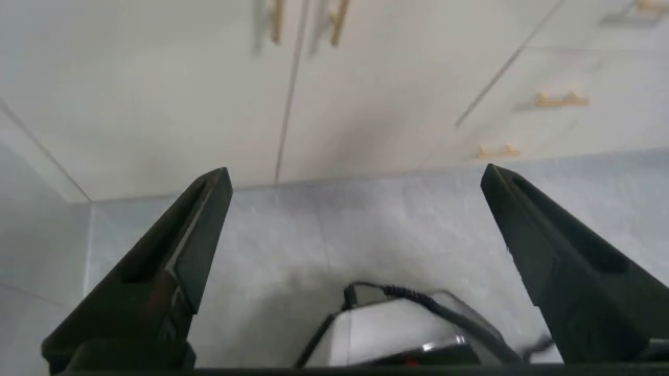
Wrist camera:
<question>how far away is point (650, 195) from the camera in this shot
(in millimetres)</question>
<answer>Roughly 1336 millimetres.</answer>
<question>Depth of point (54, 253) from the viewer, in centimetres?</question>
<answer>64.1 centimetres or so.</answer>
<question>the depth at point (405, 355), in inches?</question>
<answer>It's about 24.0 inches away.</answer>
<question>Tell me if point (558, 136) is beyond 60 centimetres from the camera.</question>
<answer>yes</answer>
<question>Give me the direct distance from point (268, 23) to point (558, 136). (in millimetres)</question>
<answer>I'd say 949 millimetres.</answer>
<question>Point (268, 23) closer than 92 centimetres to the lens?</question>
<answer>yes</answer>
